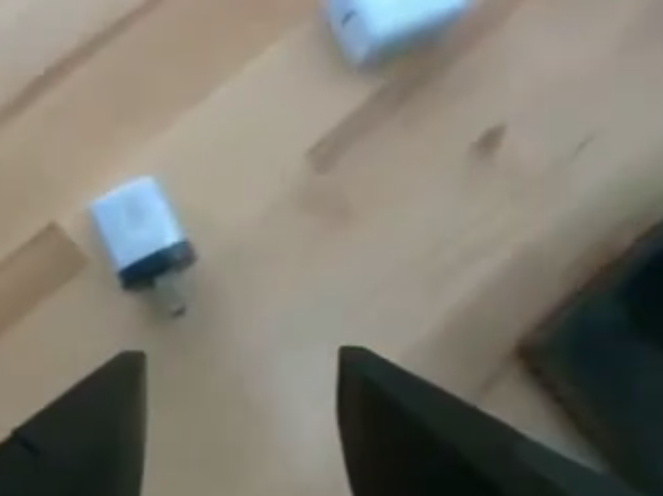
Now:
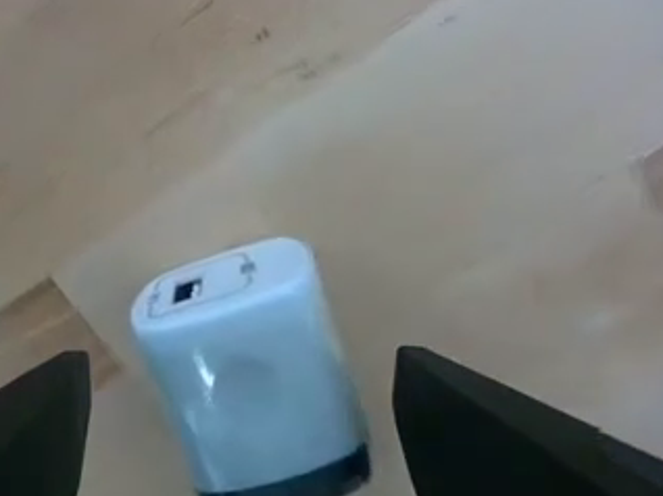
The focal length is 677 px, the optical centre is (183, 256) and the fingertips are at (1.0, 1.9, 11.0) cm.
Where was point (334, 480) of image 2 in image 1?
[174, 257]
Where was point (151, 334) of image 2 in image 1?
[94, 204]
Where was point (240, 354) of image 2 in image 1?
[130, 204]
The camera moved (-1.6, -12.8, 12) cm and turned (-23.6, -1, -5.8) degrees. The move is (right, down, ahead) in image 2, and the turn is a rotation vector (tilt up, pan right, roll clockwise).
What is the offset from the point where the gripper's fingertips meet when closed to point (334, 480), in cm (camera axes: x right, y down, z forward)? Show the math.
Same point in image 1: (174, 257)
Lens distortion: small
With the camera's turn undone = (174, 257) rotated by (23.6, 1, 5.8) degrees = (201, -38)
Parallax in y = -38 − 480 = -518 px
Pixels from centre = -38 − 256 = -294 px
Depth = (focal length × move down − pixels from centre × move ahead) ÷ parallax = (677 × (-12.8) − (-294) × 12) ÷ (-518) = (-8665.6 − (-3528)) ÷ (-518) = -5137.6 ÷ (-518) = 9.9 cm
Right of the camera = (x − centre x) × depth ÷ focal length = (334 − 183) × 9.9 ÷ 677 = 2.2 cm
Down from the camera = (y − centre y) × depth ÷ focal length = (480 − 256) × 9.9 ÷ 677 = 3.3 cm
Offset = (right, down, depth) − fingertips = (2.2, 3.3, 9.9) − (1.0, 1.9, 11.0) = (1.2, 1.4, -1.1) cm
Is that point where the fingertips would close? yes
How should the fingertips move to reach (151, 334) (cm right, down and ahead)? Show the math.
Same point in image 1: (94, 204)
Lens distortion: small
With the camera's turn undone = (94, 204) rotated by (23.6, 1, 5.8) degrees = (117, -113)
Parallax in y = -113 − 334 = -447 px
Pixels from centre = -113 − 256 = -369 px
Depth = (focal length × move down − pixels from centre × move ahead) ÷ parallax = (677 × (-12.8) − (-369) × 12) ÷ (-447) = (-8665.6 − (-4428)) ÷ (-447) = -4237.6 ÷ (-447) = 9.5 cm
Right of the camera = (x − centre x) × depth ÷ focal length = (151 − 183) × 9.5 ÷ 677 = -0.4 cm
Down from the camera = (y − centre y) × depth ÷ focal length = (334 − 256) × 9.5 ÷ 677 = 1.1 cm
Offset = (right, down, depth) − fingertips = (-0.4, 1.1, 9.5) − (1.0, 1.9, 11.0) = (-1.4, -0.8, -1.5) cm
Is that point where the fingertips would close? maybe
